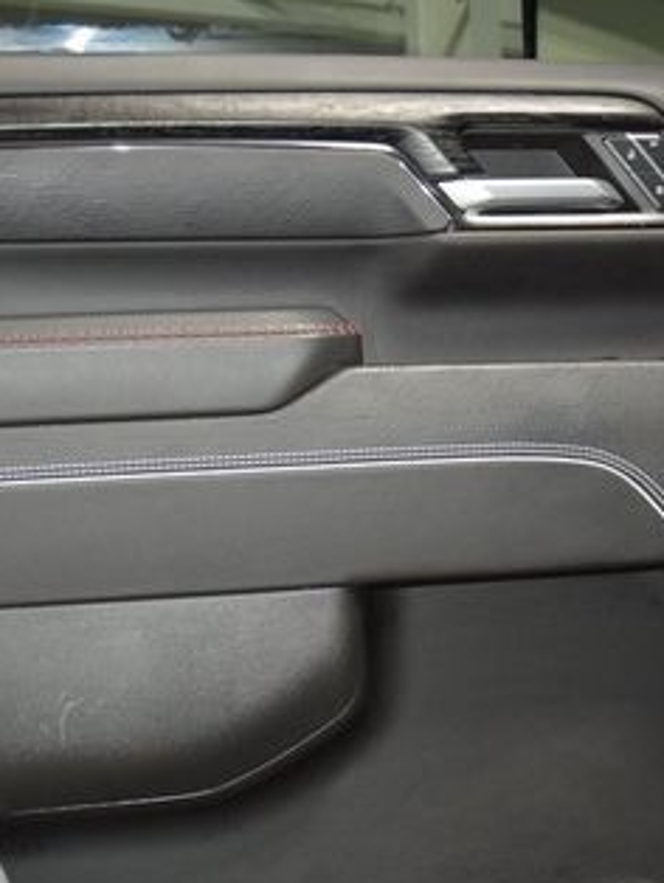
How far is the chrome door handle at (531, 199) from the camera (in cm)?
102.5
